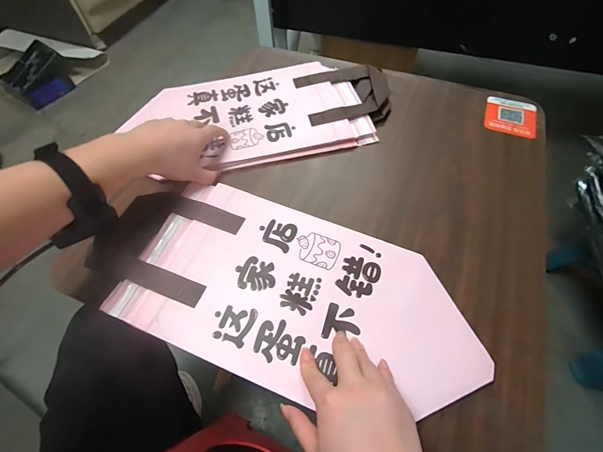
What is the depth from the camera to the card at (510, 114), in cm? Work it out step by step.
Edges: (484, 113), (537, 124)
Physical size parallel to the image plane ≈ 9.2 cm
Size in the image = √((537 − 484)² + (124 − 113)²) = 54 px
Focal length ≈ 310 px
Distance = focal length × physical size ÷ size in the image = 310 × 9.2 ÷ 54 = 52.8 cm
